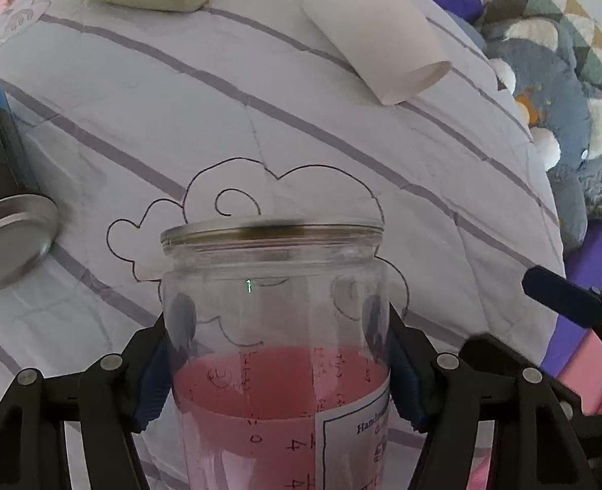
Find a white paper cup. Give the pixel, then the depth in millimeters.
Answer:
[371,31], 135 millimeters

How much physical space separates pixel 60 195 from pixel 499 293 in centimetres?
25.1

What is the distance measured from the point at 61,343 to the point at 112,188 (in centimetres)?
8.0

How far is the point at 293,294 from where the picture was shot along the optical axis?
0.070m

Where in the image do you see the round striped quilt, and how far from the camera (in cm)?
(233, 112), 15.1 cm

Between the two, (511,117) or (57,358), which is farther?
(511,117)

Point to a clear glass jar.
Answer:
(274, 316)

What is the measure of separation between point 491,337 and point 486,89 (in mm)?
216

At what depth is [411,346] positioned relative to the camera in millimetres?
86

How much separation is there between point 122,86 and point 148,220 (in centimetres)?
8.5

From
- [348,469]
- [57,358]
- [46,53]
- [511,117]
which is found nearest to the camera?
[348,469]

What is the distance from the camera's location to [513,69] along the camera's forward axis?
47.7 centimetres

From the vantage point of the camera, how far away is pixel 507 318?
0.162m

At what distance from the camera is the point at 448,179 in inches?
6.77

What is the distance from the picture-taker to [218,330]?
70 millimetres

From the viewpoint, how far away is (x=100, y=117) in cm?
13.4

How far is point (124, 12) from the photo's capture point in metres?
0.149

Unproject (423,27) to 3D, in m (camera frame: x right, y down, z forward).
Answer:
(0.070, -0.116, 0.132)

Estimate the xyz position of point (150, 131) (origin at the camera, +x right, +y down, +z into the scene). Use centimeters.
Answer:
(-7.7, -5.7, 13.9)
